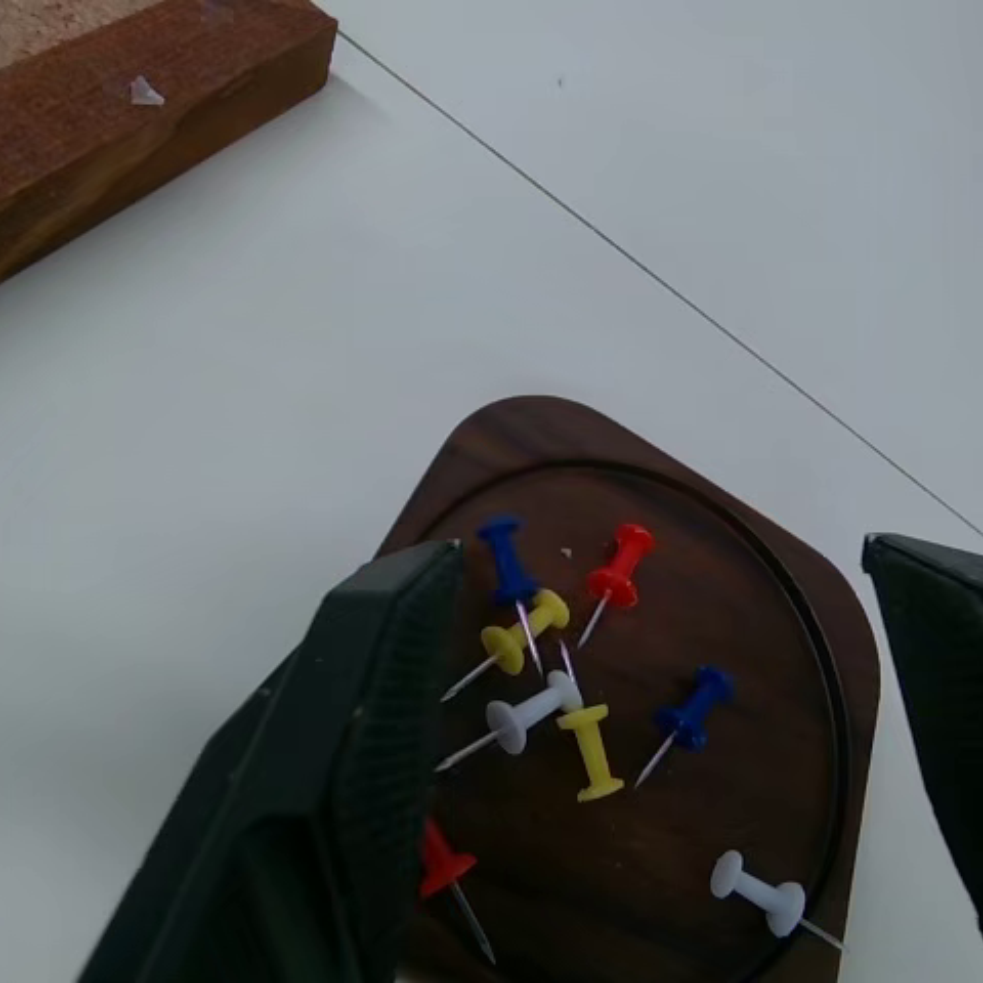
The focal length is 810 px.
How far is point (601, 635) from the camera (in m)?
0.165
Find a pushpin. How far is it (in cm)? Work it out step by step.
Pixel: (682, 725)
Opposite edges: (643, 768), (730, 676)
Size in pixels = √((730 − 643)² + (768 − 676)²) = 127 px
Actual size ≈ 2.7 cm
Distance = focal length × actual size ÷ size in pixels = 810 × 2.7 ÷ 127 = 17.2 cm
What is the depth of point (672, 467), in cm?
19.0
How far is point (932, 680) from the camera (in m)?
0.084
